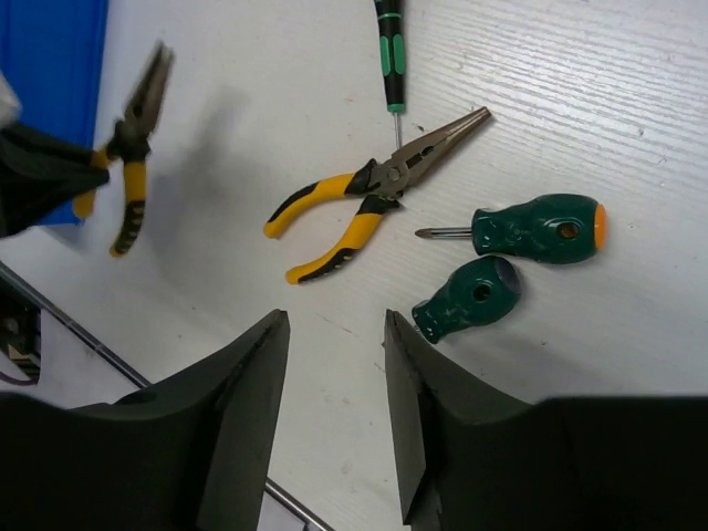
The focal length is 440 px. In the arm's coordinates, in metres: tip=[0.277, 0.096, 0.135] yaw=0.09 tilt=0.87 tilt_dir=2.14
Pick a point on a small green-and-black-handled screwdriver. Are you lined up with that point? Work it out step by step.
Small green-and-black-handled screwdriver: pixel (392, 74)
Going straight down, the gripper lands at: (444, 274)
Gap right in the picture ≈ -0.031 m
Gap up in the picture ≈ 0.114 m
Picture right, in the arm's axes = (cos(yaw), sin(yaw)) = (cos(0.09), sin(0.09)) = (0.996, 0.090)
Picture up, in the arm's axes = (-sin(yaw), cos(yaw)) = (-0.090, 0.996)
Move = gap right × picture right + gap up × picture up = -0.031 × (0.996, 0.090) + 0.114 × (-0.090, 0.996) = (-0.041, 0.111) m
New position = tip + move = (0.277, 0.096) + (-0.041, 0.111) = (0.236, 0.207) m
Distance to move = √((-0.041)² + 0.111²) = 0.118 m
Lined up (within 0.02 m)? 0.118 ≥ 0.02, so no
